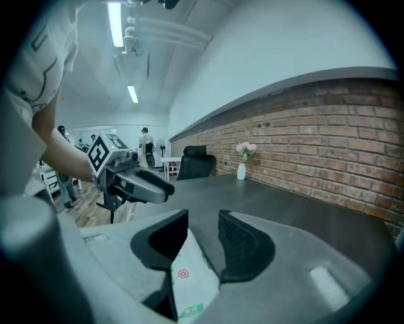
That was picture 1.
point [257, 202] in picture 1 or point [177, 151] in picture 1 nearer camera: point [257, 202] in picture 1
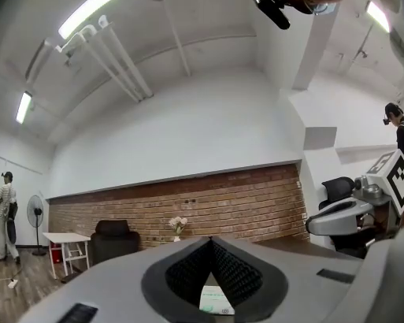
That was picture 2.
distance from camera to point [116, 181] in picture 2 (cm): 128.1
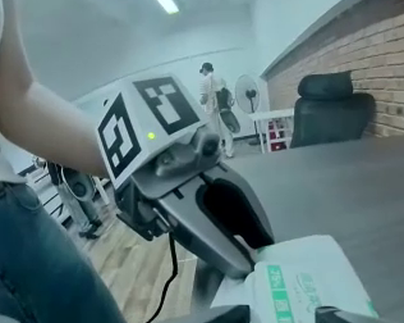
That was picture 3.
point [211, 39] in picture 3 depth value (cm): 423.6
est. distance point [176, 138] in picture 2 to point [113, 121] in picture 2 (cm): 144.4
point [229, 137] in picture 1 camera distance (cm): 101.1
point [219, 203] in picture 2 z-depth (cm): 105.7
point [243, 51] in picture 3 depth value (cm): 419.9
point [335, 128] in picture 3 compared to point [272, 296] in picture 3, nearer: point [272, 296] in picture 3
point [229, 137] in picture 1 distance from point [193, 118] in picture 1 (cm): 85.1
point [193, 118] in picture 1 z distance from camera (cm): 154.9
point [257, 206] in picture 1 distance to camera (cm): 37.1
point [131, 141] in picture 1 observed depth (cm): 369.7
